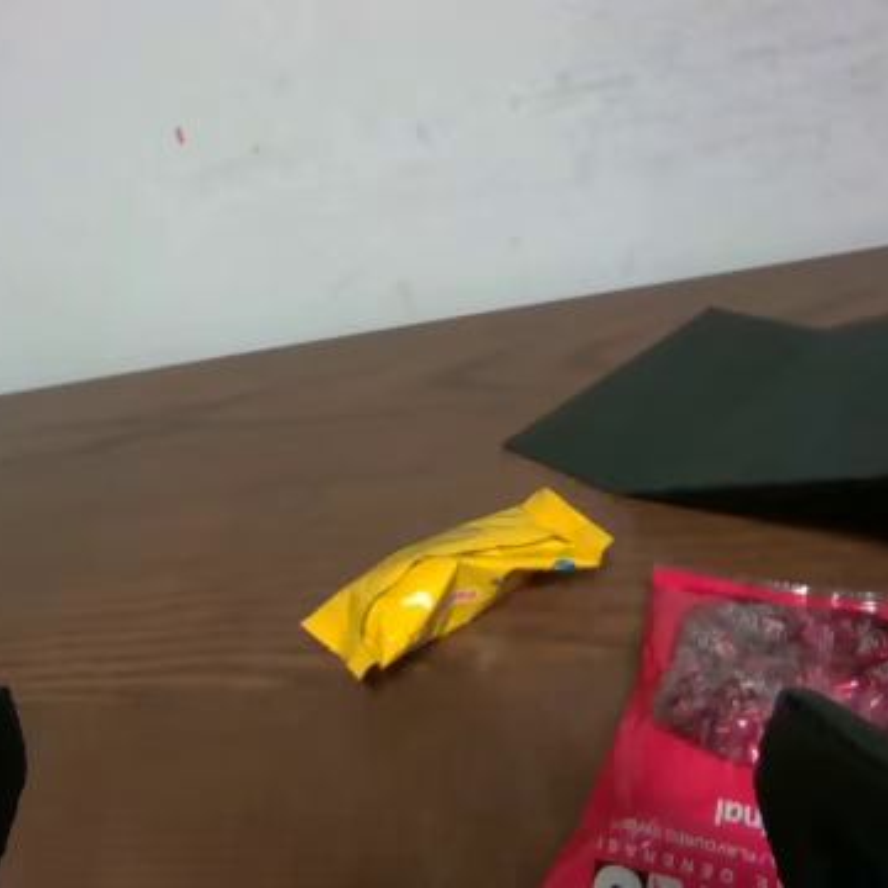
Q: If the hand keeps moving straight where it points, how far until the fingertips are level with the yellow packet?
A: 19cm
Q: lateral offset of the yellow packet from the gripper fingers?
A: Right 2cm
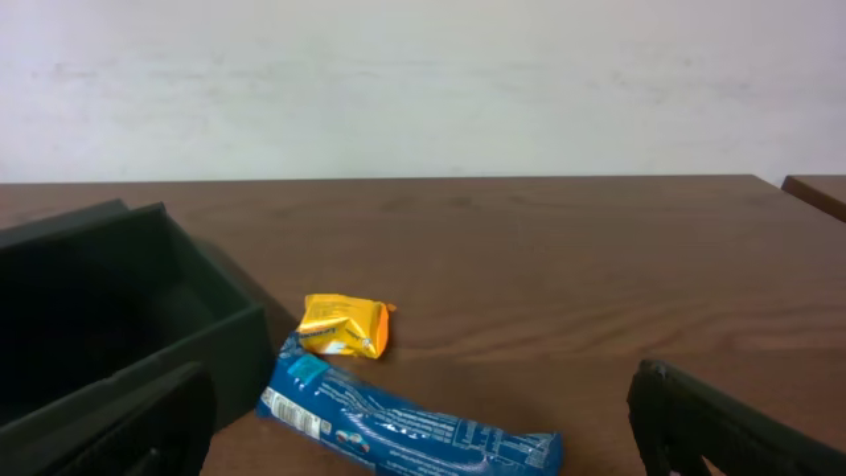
Q: If the hand keeps moving straight where it points, how far until the fingertips are level with the yellow packet @ <341, 329>?
A: 18cm
Q: lateral offset of the yellow packet @ <341, 329> from the gripper fingers?
A: Left 6cm
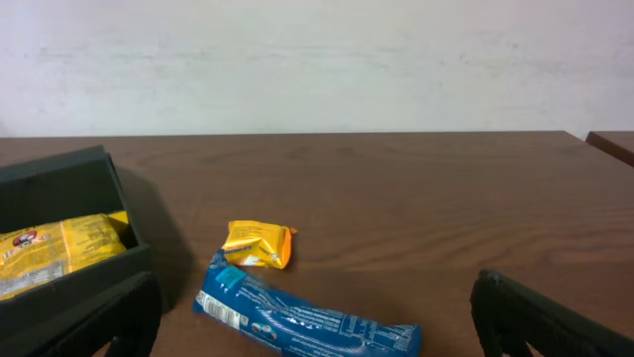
Q: If the hand keeps moving straight where it points, how far until the fingertips are level with the dark box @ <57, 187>?
A: 22cm
Q: lateral offset of the yellow packet @ <256, 247> from the gripper fingers?
A: Left 6cm
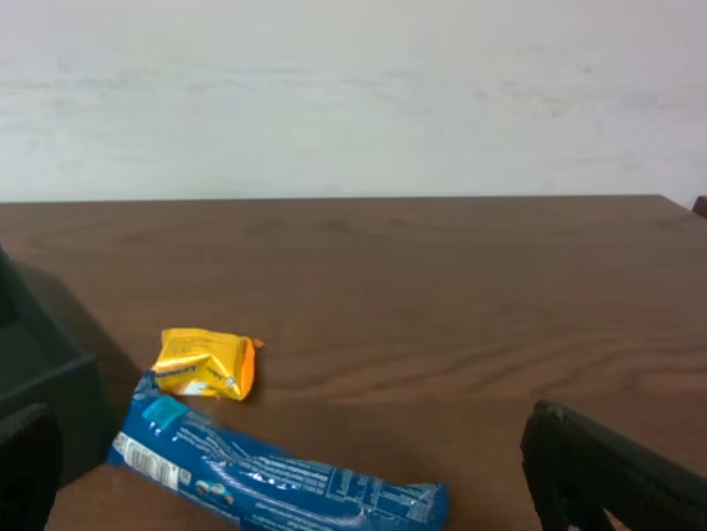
Q: If the hand keeps moving straight where it points, how far until the fingertips are level with the yellow packet @ <202, 368>?
A: 18cm
Q: lateral offset of the yellow packet @ <202, 368> from the gripper fingers?
A: Left 6cm
